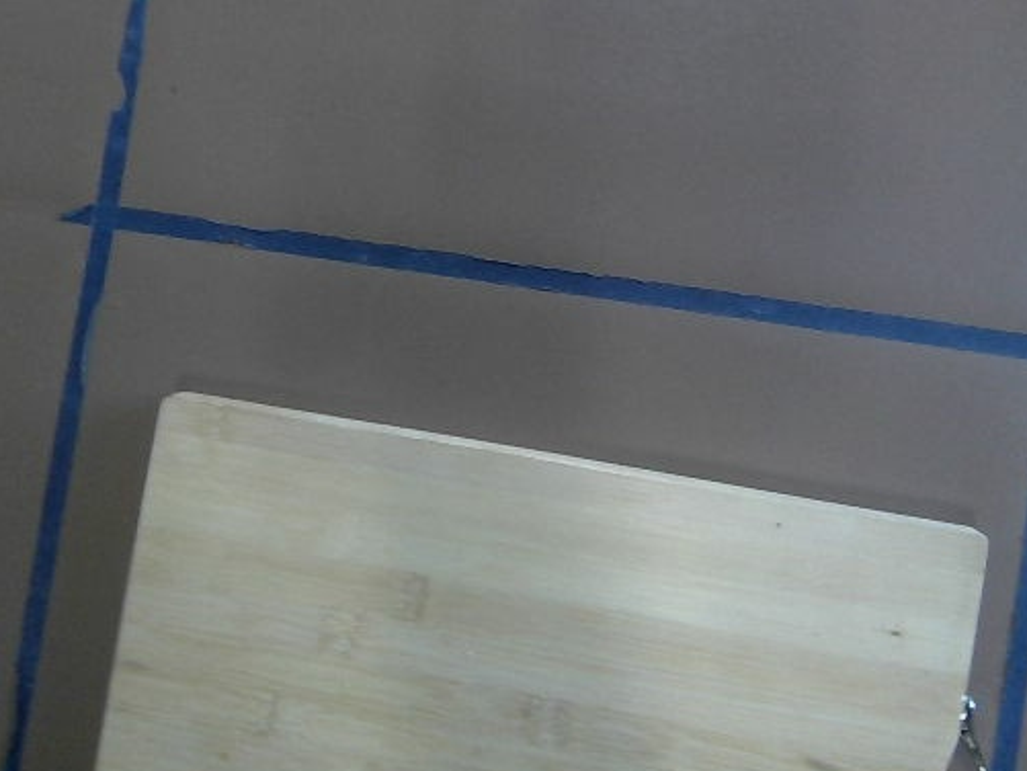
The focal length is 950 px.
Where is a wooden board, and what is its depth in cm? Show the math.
Location: (367, 605)
Opposite edges: (131, 586), (953, 723)
Span in pixels = √((953 − 131)² + (723 − 586)²) = 833 px
True span ≈ 33.2 cm
Depth = focal length × true span / span in pixels = 950 × 33.2 / 833 = 37.9 cm
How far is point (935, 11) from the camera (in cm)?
39.5
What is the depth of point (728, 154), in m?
0.397
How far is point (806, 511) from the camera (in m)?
0.377
